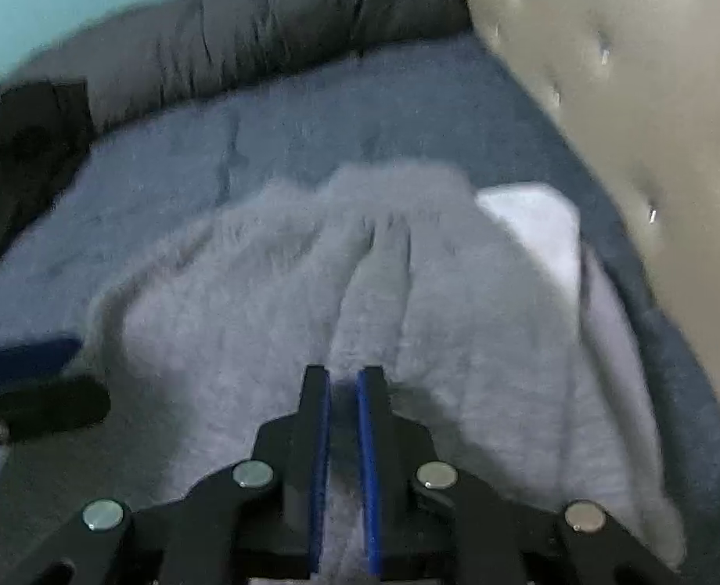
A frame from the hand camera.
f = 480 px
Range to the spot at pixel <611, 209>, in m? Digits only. 0.397
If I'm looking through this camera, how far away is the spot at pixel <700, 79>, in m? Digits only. 0.215
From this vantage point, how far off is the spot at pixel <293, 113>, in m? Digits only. 0.677
